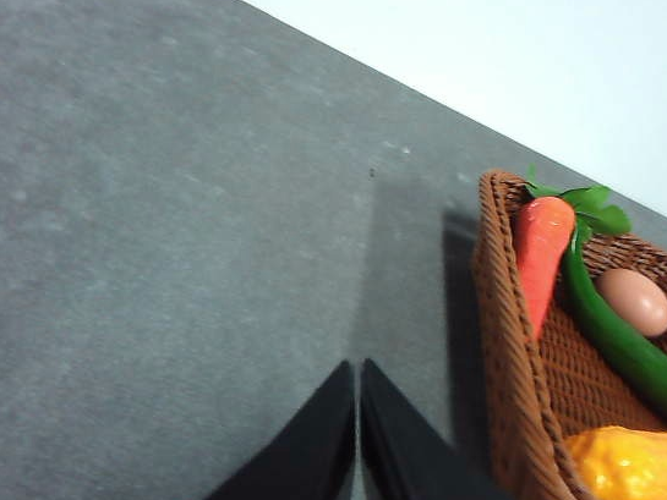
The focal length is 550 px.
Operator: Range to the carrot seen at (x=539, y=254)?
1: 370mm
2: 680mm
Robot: 1
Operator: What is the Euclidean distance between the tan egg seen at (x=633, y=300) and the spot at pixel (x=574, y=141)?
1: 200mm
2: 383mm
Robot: 2
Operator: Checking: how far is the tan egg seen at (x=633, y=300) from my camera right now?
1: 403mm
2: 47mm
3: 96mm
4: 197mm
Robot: 1
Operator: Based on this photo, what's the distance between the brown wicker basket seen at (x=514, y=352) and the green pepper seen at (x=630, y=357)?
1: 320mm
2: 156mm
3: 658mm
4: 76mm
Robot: 2
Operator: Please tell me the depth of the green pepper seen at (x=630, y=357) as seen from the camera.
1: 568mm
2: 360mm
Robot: 2
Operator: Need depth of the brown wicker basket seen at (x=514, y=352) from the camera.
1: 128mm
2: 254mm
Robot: 2
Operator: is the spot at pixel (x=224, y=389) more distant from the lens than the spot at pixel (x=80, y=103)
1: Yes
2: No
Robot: 2
